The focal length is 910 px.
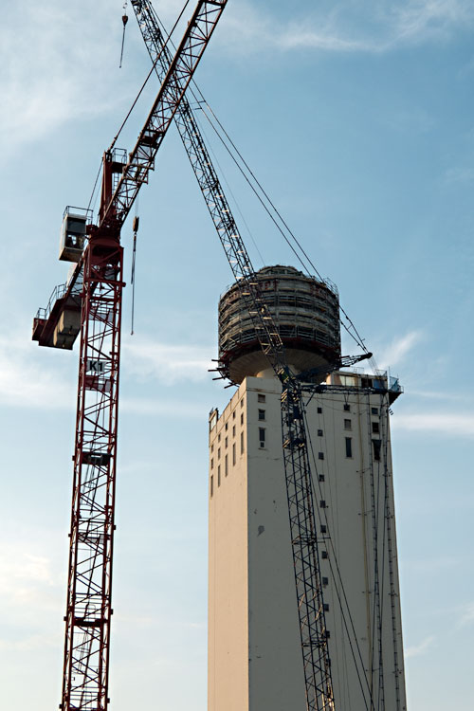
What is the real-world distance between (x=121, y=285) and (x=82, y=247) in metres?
6.77

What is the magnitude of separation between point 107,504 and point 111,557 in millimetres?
3748

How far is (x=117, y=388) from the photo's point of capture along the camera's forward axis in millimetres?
69500

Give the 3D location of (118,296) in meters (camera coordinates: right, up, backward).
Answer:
(-9.63, 4.80, -73.31)

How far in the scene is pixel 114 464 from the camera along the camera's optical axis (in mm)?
66938

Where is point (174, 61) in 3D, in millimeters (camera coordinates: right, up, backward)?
(-4880, 23134, -71188)

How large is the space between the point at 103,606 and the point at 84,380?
1695 cm

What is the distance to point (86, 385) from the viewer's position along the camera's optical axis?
69.3 meters

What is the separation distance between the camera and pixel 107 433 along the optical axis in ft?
223

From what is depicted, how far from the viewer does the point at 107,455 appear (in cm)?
6712

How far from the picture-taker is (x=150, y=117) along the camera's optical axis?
7356 cm

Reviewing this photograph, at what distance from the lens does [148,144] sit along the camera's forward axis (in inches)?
2918

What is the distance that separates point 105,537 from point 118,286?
20.6 meters

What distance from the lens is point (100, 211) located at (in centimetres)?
7556

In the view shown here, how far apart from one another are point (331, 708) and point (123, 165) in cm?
5041

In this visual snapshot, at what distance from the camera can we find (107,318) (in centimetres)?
7256

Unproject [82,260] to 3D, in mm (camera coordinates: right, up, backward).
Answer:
(-12873, 7961, -75688)
